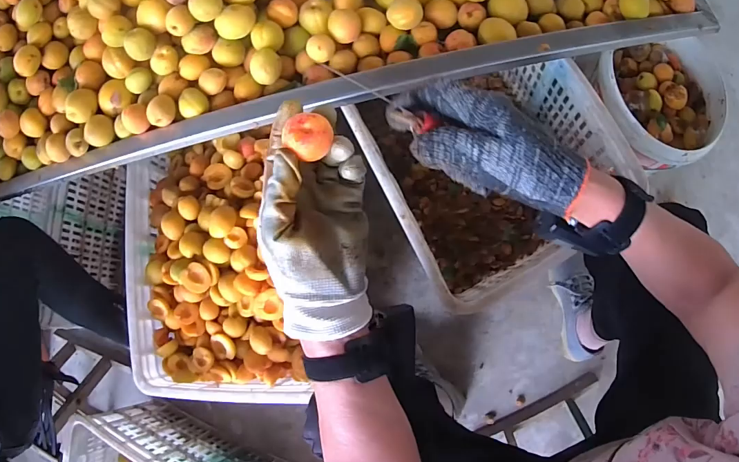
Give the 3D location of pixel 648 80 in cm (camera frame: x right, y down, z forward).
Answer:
(48.8, -23.4, 58.2)

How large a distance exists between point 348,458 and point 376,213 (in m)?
0.587

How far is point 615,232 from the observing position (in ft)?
0.909

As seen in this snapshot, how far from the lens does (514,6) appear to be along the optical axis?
420mm

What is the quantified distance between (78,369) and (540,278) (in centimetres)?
108.3

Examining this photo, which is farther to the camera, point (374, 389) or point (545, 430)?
point (545, 430)

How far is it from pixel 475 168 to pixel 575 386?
2.221 ft

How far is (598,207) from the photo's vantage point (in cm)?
26.7

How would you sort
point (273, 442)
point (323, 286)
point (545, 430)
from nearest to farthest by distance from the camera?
point (323, 286) → point (545, 430) → point (273, 442)

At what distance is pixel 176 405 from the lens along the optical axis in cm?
80.4

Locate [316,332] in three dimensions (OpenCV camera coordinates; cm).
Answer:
(-3.8, 7.6, 30.5)

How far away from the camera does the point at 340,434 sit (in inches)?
12.33

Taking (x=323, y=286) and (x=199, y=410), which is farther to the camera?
(x=199, y=410)

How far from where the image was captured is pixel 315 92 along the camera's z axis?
41.6 centimetres

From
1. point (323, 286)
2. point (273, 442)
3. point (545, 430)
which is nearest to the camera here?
point (323, 286)

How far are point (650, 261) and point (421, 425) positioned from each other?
0.791 ft

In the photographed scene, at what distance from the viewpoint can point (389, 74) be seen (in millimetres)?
401

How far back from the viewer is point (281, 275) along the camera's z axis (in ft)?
0.982

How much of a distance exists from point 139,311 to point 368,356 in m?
0.483

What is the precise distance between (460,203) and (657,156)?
0.372 meters

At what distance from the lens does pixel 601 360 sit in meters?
0.727

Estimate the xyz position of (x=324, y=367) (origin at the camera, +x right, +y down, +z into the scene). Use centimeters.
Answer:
(-3.3, 10.8, 31.9)

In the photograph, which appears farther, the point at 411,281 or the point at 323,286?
the point at 411,281
